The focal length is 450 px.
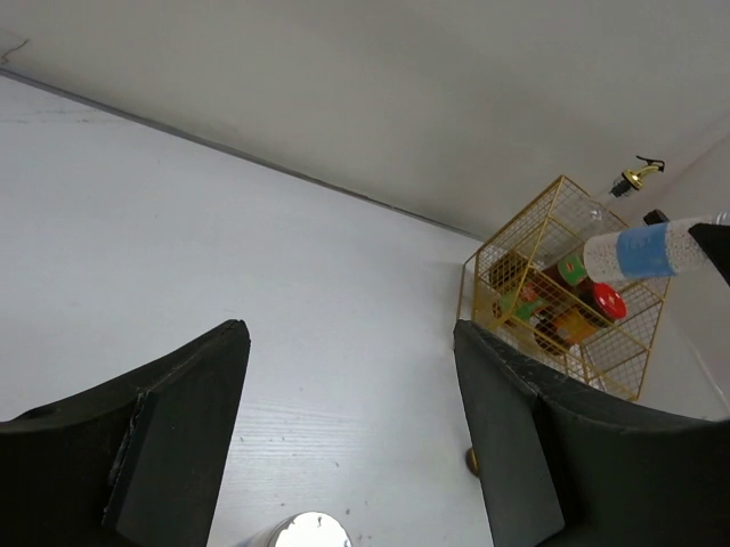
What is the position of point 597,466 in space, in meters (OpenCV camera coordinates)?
(0.031, 0.025, 0.060)

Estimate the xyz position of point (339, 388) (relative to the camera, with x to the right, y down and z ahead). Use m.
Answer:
(-0.035, 0.129, 0.534)

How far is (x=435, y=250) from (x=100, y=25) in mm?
575

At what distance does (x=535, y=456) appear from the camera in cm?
8.1

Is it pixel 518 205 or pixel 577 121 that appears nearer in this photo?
pixel 577 121

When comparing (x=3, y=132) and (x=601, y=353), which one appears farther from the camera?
(x=601, y=353)

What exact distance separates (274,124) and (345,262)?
229mm

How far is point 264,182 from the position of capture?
66.2cm

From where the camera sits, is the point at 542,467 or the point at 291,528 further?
the point at 291,528

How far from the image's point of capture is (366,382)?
0.559m

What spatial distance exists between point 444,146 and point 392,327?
323 mm

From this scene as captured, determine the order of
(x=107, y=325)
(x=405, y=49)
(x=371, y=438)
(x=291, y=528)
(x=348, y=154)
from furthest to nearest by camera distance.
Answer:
1. (x=348, y=154)
2. (x=405, y=49)
3. (x=371, y=438)
4. (x=107, y=325)
5. (x=291, y=528)

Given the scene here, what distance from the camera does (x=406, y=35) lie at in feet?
1.923

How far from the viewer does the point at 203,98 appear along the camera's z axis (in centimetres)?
60.6

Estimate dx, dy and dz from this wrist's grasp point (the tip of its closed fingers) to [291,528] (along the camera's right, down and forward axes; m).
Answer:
(-0.043, 0.140, 0.130)

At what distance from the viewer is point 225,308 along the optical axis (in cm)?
51.1

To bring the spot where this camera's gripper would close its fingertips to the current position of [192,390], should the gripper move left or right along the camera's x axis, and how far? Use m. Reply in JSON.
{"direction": "left", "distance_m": 0.033}

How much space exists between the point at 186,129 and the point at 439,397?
20.51 inches

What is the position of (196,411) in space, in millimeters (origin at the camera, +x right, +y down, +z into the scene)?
(-39, 30, 101)

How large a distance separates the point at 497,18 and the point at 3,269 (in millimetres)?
639

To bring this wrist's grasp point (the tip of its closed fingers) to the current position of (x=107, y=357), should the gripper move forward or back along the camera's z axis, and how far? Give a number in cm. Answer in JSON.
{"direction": "forward", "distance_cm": 26.6}

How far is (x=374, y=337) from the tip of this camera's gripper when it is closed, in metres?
0.463

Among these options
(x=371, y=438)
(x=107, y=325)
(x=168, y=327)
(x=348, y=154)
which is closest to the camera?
(x=107, y=325)

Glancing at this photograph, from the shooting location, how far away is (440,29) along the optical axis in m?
0.587

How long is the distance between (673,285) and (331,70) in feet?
2.454

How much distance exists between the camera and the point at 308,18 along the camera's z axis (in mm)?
548

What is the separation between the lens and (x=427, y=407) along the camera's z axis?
1.934 ft
